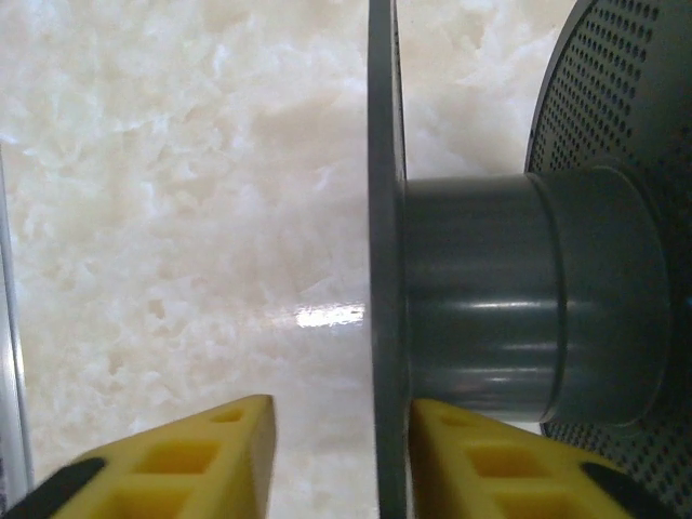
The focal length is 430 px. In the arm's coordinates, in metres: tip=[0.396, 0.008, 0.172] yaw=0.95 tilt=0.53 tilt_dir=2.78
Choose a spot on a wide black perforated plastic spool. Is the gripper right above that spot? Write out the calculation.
Wide black perforated plastic spool: at (616, 92)
Spot straight below the gripper: (381, 335)
Offset right in the picture ≈ 0.067 m
Offset up in the picture ≈ 0.079 m
Picture right, in the arm's axes = (cos(yaw), sin(yaw)) = (cos(0.95), sin(0.95)) = (0.582, 0.813)
Picture up, in the arm's axes = (-sin(yaw), cos(yaw)) = (-0.813, 0.582)
Move = offset right × picture right + offset up × picture up = 0.067 × (0.582, 0.813) + 0.079 × (-0.813, 0.582) = (-0.025, 0.100) m
Goal = tip + move = (0.396, 0.008) + (-0.025, 0.100) = (0.371, 0.108) m
Distance to move = √((-0.025)² + 0.100²) = 0.103 m
Lined up (within 0.02 m)? 0.103 ≥ 0.02, so no
